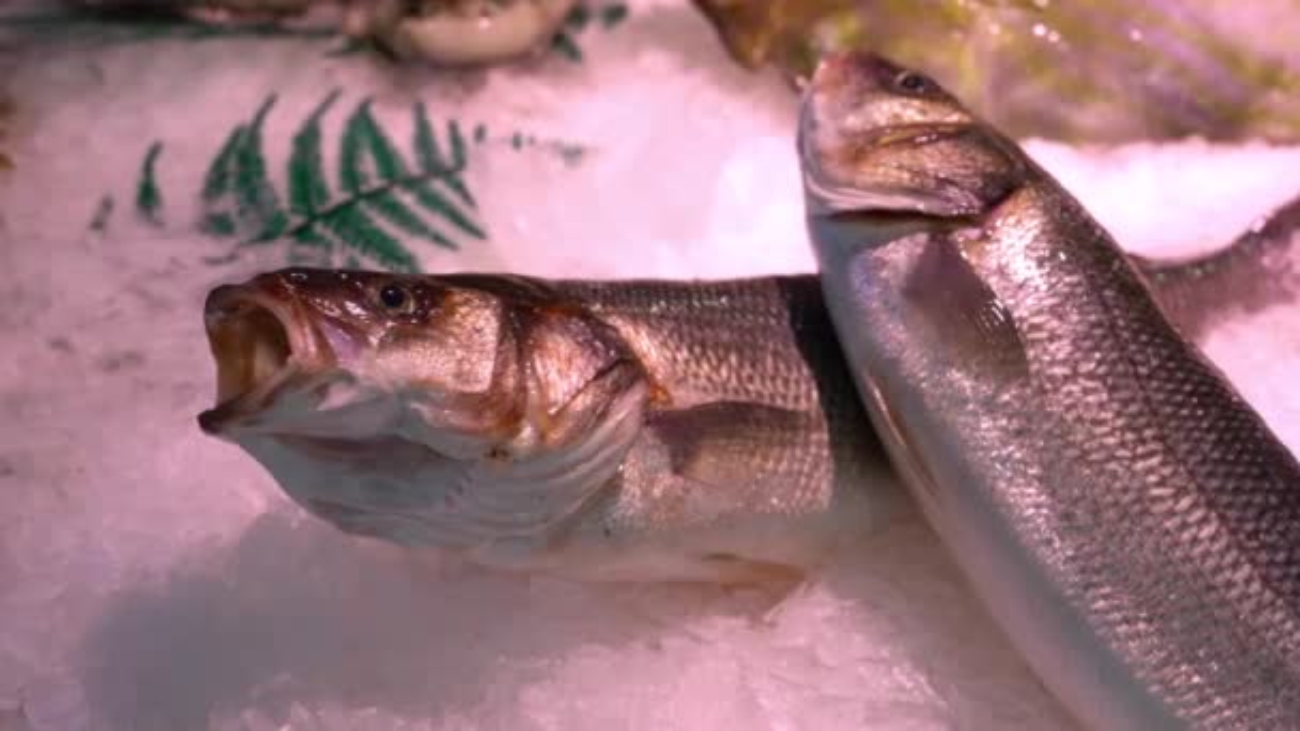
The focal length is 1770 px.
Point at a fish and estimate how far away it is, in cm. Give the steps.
Location: (552, 417)
Opposite edges: (219, 372), (886, 462)
Size in the image = √((886 − 219)² + (462 − 372)²) = 673 px
Real size ≈ 17.3 cm
Depth = focal length × real size ÷ size in the image = 1770 × 17.3 ÷ 673 = 45.5 cm
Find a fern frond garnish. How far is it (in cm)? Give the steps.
Location: (356, 193)
Opposite edges: (204, 187), (473, 197)
Size in the image = √((473 − 204)² + (197 − 187)²) = 269 px
Real size ≈ 9.8 cm
Depth = focal length × real size ÷ size in the image = 1770 × 9.8 ÷ 269 = 64.5 cm
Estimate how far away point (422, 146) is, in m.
0.68
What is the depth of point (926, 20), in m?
0.70
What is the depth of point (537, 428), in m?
0.44
